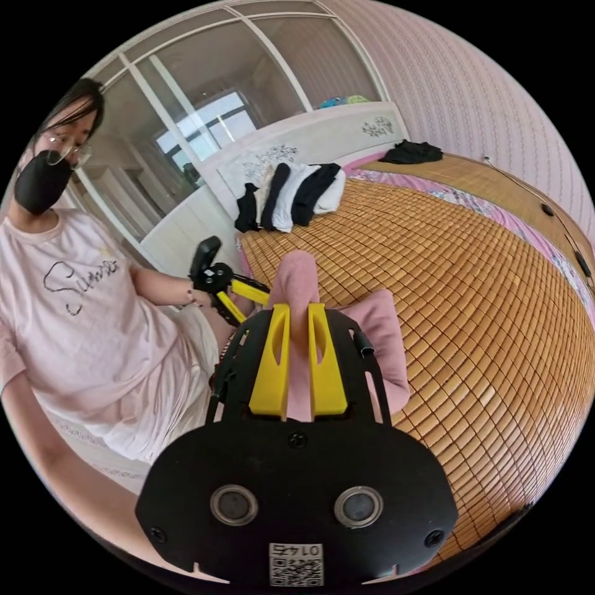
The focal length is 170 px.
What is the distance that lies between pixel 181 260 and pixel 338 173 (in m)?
1.32

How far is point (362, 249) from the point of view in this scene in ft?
1.66

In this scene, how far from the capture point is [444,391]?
0.706 feet

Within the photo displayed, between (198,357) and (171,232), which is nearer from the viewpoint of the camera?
(198,357)

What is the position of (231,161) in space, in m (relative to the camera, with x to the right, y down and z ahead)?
(-0.448, -0.925, 0.870)

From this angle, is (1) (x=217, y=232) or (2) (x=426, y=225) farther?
(1) (x=217, y=232)

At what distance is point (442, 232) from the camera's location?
0.42 metres

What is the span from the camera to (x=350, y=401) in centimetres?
6.0

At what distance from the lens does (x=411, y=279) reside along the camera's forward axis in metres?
0.38

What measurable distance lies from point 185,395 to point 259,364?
328 millimetres

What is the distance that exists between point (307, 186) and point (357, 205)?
9.28 inches

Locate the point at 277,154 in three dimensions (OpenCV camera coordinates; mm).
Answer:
(-152, -1003, 927)

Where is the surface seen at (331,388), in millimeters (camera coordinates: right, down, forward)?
(13, 35, 65)

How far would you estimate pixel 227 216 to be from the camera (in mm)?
1181

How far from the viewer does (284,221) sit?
2.287ft

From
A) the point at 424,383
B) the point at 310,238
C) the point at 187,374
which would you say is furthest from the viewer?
the point at 310,238

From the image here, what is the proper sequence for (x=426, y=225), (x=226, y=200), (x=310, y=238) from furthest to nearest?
(x=226, y=200) > (x=310, y=238) > (x=426, y=225)

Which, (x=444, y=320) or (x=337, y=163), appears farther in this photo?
(x=337, y=163)

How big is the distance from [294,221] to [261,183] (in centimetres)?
25.4

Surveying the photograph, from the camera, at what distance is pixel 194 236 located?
118.1 centimetres

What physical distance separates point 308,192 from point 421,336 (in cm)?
65.6

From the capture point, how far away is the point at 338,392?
64mm

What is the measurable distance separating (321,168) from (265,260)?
18.58 inches
